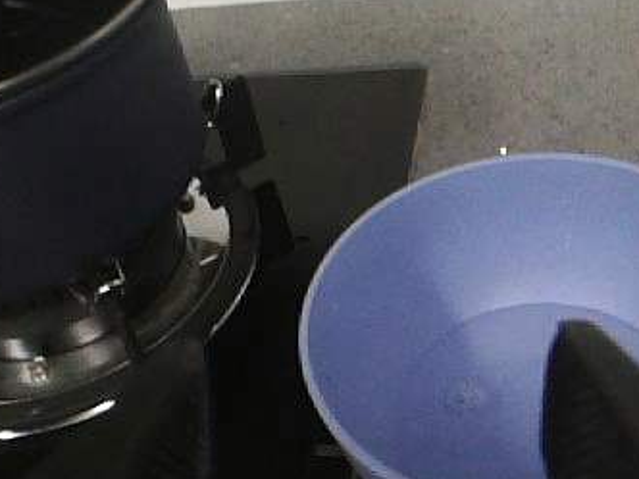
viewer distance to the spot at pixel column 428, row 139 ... 49 cm.
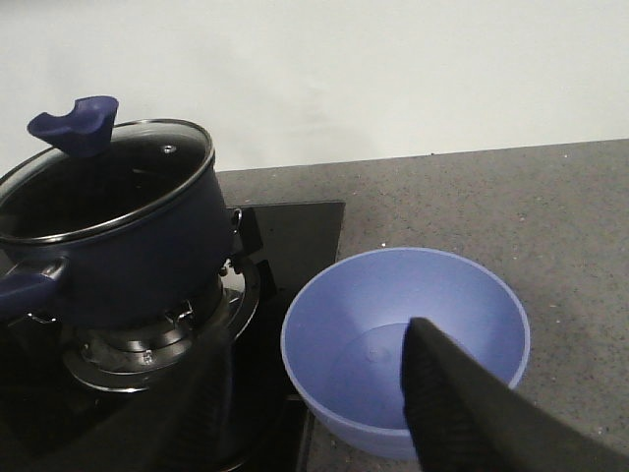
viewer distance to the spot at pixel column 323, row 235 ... 51 cm.
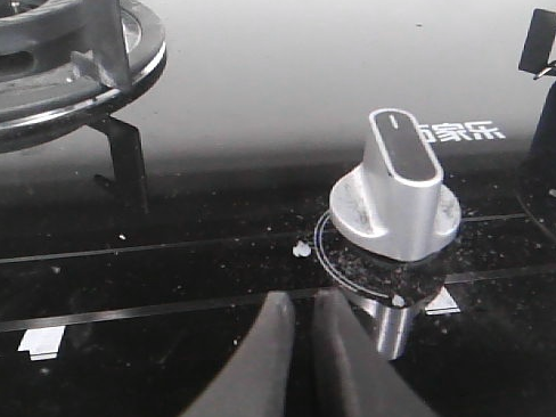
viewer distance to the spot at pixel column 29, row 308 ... 17 cm.
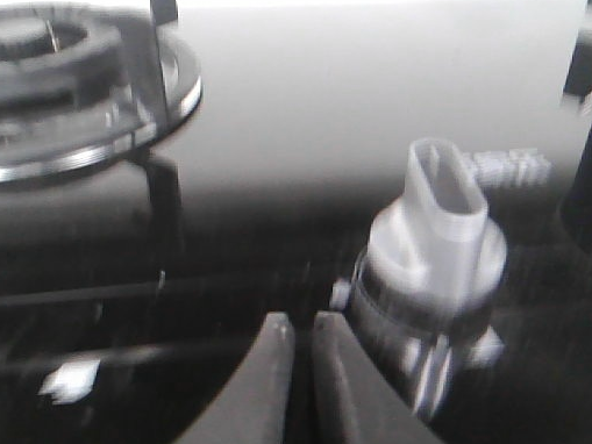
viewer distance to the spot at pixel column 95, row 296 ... 19 cm.
